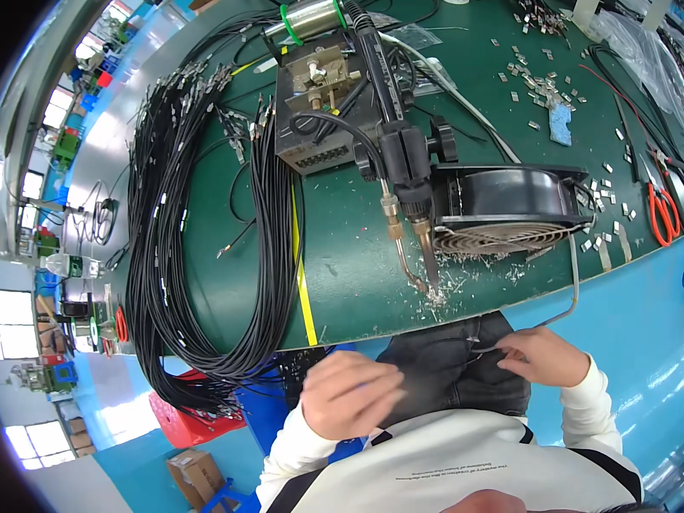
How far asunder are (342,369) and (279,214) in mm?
188

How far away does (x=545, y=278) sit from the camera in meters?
0.21

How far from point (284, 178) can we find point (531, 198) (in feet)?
0.89

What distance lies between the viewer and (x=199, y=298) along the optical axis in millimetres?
367

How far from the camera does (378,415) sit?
216 mm

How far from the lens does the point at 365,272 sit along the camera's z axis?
0.915 feet

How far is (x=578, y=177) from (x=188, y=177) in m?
0.52

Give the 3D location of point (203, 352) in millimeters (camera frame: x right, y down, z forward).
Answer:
(-200, 134, 318)

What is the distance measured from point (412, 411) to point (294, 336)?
279 mm

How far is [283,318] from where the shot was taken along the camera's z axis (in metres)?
0.29

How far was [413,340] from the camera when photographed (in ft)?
1.34

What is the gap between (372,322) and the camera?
270 mm

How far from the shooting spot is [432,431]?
11.62 inches

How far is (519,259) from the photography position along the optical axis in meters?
0.23

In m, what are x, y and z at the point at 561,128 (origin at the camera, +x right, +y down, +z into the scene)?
(0.262, -0.160, 0.207)

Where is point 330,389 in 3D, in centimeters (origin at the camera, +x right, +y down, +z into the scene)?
(-1.3, 12.0, 21.7)

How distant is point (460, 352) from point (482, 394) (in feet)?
0.32
